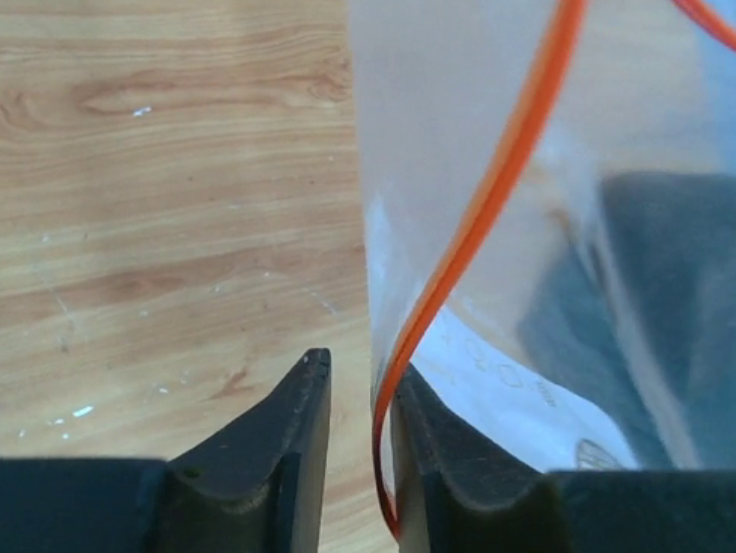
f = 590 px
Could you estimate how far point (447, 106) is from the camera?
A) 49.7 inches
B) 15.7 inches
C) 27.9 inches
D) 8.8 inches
B) 15.7 inches
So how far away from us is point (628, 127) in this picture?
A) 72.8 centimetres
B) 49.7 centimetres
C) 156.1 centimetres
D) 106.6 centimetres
B) 49.7 centimetres
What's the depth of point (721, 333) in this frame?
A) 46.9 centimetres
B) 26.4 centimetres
A) 46.9 centimetres
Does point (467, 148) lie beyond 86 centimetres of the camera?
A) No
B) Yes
A) No
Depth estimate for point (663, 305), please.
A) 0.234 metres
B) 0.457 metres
B) 0.457 metres
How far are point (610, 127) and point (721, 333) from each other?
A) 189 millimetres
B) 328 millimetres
A) 189 millimetres
